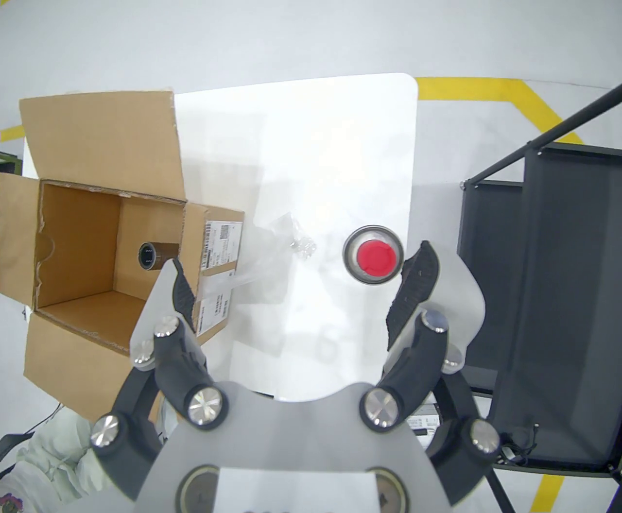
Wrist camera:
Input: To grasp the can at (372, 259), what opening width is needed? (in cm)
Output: 6.0 centimeters
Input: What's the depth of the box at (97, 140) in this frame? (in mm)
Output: 275 millimeters
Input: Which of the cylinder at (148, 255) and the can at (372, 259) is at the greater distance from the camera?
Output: the cylinder
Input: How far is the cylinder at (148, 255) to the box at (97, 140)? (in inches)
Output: 7.8 inches
